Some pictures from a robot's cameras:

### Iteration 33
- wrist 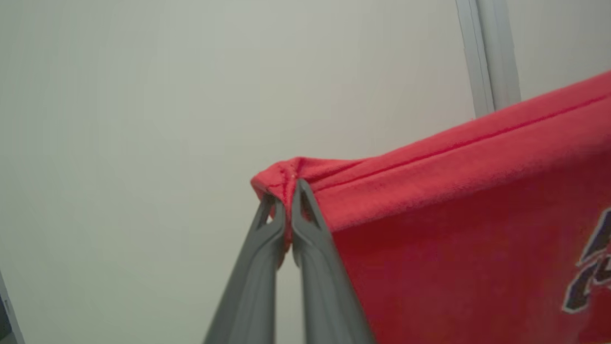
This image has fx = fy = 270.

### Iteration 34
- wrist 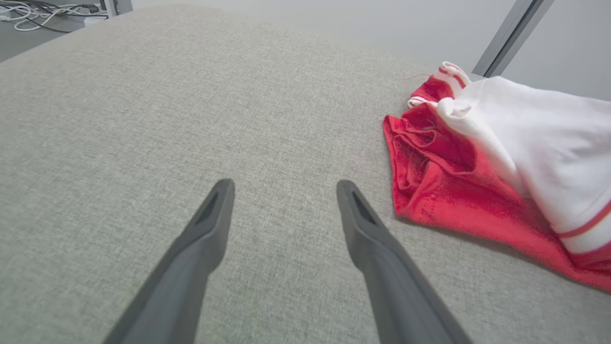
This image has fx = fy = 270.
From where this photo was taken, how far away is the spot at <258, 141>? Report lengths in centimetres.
19.2cm
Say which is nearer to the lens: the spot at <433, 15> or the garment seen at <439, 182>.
the garment seen at <439, 182>
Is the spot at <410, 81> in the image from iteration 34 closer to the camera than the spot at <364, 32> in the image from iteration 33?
yes
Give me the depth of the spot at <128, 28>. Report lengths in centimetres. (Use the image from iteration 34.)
30.4cm
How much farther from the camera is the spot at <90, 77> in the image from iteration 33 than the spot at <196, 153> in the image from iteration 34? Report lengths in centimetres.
26.9cm
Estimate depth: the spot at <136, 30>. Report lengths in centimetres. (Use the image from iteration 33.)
43.2cm
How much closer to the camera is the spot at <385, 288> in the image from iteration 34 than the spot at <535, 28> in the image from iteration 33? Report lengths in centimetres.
32.5cm
